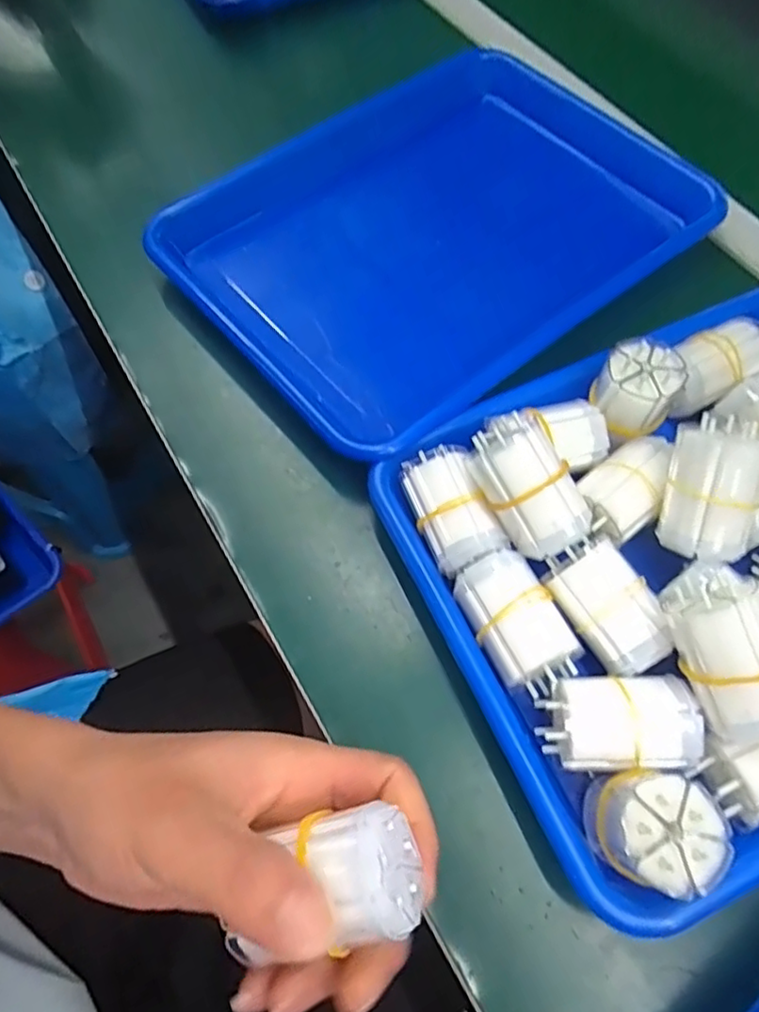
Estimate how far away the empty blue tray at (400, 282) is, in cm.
42.5
